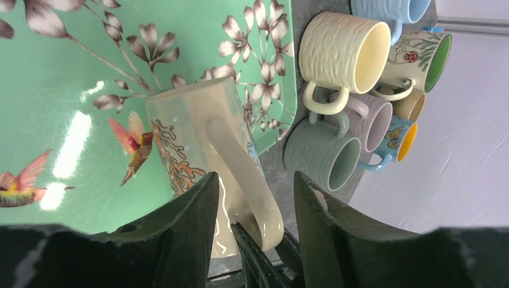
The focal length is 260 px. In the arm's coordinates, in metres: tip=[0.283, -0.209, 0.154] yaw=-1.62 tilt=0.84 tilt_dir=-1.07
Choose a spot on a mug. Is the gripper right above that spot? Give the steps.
Mug: at (345, 43)
Spot straight below the gripper: (200, 144)
Offset right in the image ≈ 0.216 m
Offset up in the image ≈ 0.050 m
Image right, in the arm's axes = (cos(yaw), sin(yaw)) = (cos(-1.62), sin(-1.62)) = (-0.049, -0.999)
Image up, in the arm's axes = (-sin(yaw), cos(yaw)) = (0.999, -0.049)
Move = offset right · image right + offset up · image up = 0.216 · (-0.049, -0.999) + 0.050 · (0.999, -0.049) = (0.039, -0.218) m
Target = tip + move = (0.283, -0.209) + (0.039, -0.218) = (0.322, -0.427) m
Distance to move = √(0.039² + (-0.218)²) = 0.221 m
Lined up (within 0.02 m)? 0.221 ≥ 0.02, so no
